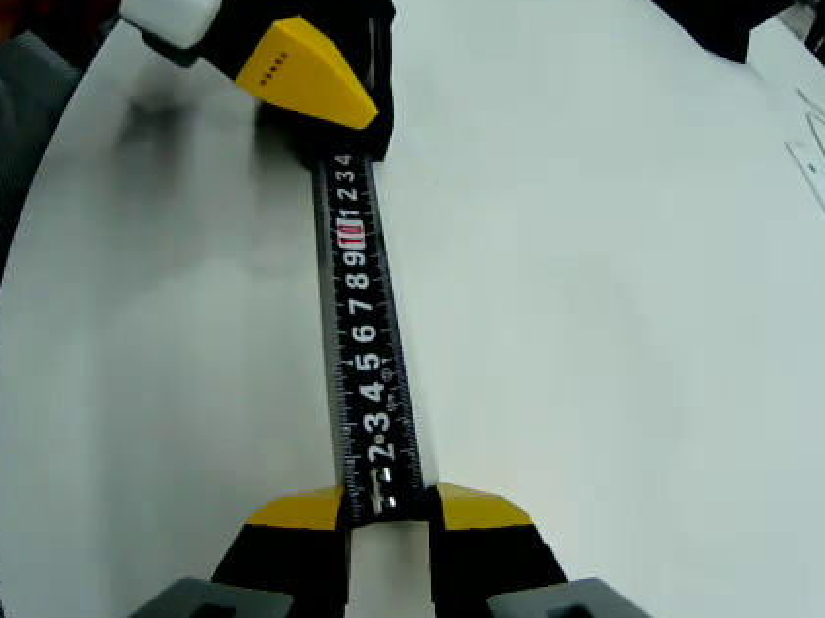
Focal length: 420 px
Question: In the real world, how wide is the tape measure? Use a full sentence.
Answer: The real-world width of the tape measure is close to 2.3 centimetres.

